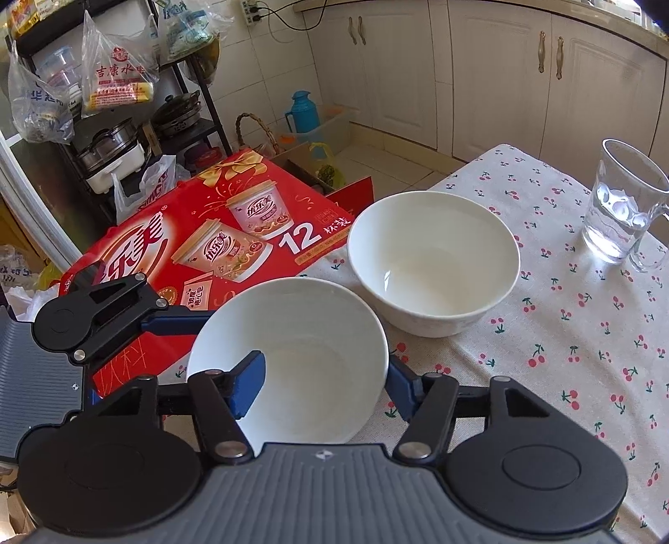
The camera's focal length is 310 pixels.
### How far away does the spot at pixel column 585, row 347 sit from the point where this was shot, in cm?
17 cm

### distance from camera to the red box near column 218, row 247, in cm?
35 cm

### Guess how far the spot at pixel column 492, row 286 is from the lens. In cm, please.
18 cm

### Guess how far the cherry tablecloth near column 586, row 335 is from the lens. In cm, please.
17 cm

